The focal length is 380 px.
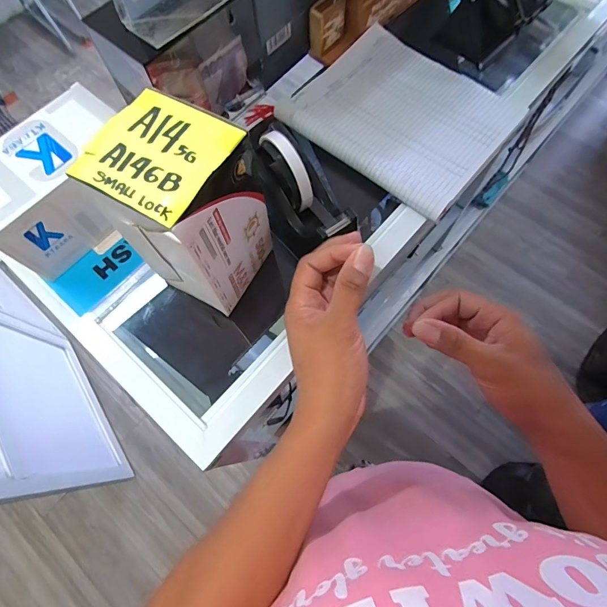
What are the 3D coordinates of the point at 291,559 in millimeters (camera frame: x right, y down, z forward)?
(-9, 190, 285)

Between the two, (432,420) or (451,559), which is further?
(432,420)

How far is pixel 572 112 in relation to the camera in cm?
162.9

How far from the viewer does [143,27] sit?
374 mm

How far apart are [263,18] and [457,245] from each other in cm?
132.1

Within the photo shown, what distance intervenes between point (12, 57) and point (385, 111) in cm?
234.0

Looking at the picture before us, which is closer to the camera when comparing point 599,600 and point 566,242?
point 599,600

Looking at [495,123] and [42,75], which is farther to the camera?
[42,75]

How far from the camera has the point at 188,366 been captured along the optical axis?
0.588 m

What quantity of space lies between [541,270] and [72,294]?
1.662 m

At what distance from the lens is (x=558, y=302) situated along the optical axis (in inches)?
59.08

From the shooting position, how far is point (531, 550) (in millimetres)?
227

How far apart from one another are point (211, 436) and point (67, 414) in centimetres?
114.0

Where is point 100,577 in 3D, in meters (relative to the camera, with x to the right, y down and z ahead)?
(-0.658, 0.890, 1.242)

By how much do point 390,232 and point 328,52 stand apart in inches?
11.08

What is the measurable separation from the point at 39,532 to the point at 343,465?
3.398ft

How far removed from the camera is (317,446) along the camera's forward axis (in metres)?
0.283

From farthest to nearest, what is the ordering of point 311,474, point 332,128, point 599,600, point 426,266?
point 426,266 → point 332,128 → point 311,474 → point 599,600

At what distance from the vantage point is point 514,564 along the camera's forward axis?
0.218m

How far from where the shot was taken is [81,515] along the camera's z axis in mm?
1295

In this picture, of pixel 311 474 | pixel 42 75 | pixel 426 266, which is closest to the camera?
pixel 311 474

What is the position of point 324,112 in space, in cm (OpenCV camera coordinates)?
(2.7, -24.0, 48.2)

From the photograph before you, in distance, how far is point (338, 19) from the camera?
499 millimetres
